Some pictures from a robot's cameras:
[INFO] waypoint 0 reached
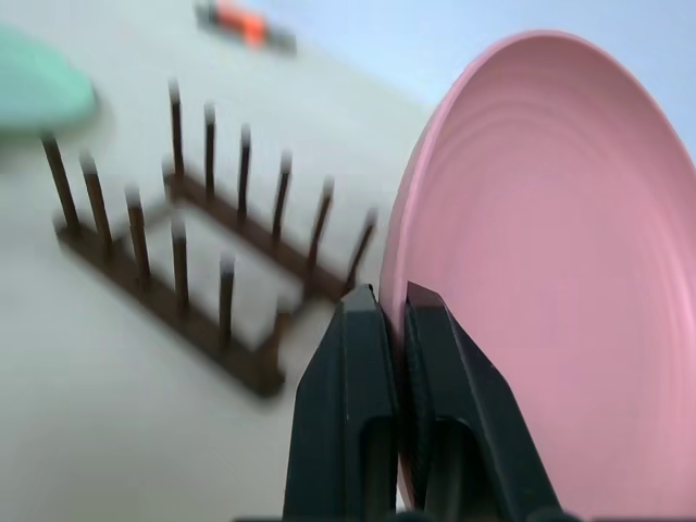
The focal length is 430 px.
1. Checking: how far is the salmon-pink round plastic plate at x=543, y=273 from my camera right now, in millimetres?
About 156 mm
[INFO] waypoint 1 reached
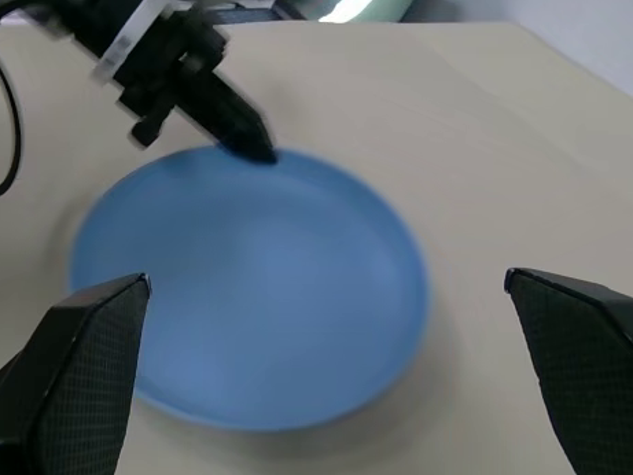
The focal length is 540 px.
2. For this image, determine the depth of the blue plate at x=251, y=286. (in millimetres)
About 303 mm
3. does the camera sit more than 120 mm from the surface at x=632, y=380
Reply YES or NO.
NO
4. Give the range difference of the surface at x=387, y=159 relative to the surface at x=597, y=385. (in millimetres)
About 356 mm
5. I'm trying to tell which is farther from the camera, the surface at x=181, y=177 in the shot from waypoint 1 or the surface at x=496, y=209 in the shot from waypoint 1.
The surface at x=496, y=209 in the shot from waypoint 1
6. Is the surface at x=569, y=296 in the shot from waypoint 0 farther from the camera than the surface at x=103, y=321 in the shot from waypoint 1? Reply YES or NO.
YES
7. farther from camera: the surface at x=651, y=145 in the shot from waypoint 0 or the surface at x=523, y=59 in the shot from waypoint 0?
The surface at x=651, y=145 in the shot from waypoint 0
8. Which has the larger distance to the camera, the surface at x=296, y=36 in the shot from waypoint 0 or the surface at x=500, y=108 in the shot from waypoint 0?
The surface at x=296, y=36 in the shot from waypoint 0
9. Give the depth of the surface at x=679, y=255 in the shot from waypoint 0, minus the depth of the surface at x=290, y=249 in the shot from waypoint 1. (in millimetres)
-134 mm
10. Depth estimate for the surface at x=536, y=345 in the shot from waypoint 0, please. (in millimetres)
About 147 mm
